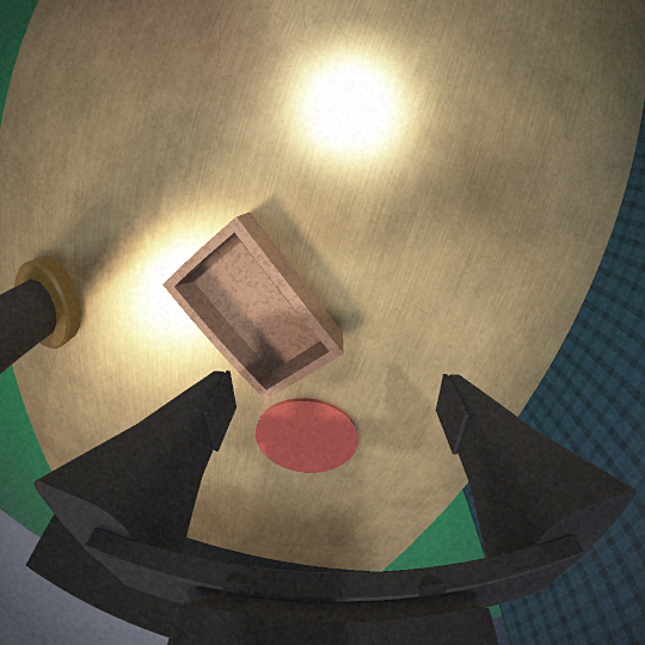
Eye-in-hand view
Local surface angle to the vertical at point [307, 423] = 90 degrees
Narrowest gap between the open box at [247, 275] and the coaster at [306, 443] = 26 mm
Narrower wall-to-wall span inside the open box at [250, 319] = 57 mm
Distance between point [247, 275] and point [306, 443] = 166 mm
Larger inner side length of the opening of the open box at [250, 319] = 98 mm
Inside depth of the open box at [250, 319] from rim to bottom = 25 mm
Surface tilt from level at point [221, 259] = 1 degree
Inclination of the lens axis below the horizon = 65 degrees
